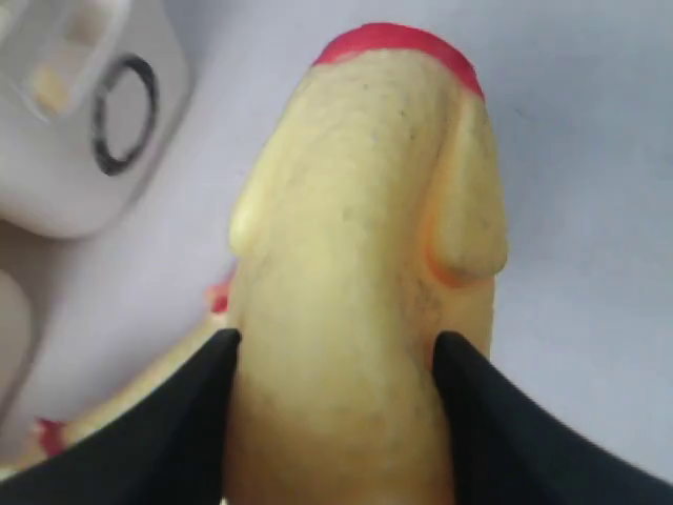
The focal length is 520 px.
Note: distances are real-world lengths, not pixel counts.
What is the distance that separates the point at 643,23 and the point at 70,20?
0.357m

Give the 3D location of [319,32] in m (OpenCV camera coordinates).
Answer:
(-0.012, -0.141, 0.372)

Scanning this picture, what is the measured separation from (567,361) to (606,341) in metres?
0.025

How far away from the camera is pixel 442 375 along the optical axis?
0.106m

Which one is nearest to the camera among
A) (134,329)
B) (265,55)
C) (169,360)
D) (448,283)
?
(448,283)

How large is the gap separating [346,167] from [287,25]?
0.300 meters

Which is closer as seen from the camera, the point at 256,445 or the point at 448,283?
the point at 256,445

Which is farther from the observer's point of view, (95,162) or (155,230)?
(155,230)

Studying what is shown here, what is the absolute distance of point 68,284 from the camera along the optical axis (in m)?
0.317

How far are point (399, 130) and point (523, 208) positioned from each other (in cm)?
22.4

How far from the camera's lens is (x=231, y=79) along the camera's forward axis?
362 millimetres

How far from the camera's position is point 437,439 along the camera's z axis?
95 mm

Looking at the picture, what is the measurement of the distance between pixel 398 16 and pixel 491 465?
0.351 m

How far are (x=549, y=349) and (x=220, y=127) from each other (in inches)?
9.66

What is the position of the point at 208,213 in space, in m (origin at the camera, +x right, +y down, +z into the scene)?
(-0.080, -0.010, 0.328)

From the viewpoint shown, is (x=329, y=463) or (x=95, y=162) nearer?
(x=329, y=463)

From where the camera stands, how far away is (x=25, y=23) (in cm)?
21.1

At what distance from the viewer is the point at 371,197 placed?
0.348 feet

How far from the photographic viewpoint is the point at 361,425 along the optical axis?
8.6 centimetres

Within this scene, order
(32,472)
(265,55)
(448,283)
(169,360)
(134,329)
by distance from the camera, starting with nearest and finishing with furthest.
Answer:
(32,472), (448,283), (169,360), (134,329), (265,55)

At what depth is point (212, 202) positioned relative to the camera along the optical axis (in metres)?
0.330

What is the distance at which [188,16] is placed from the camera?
15.07 inches

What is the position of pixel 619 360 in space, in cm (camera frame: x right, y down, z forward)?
(15.4, 7.1, 28.2)
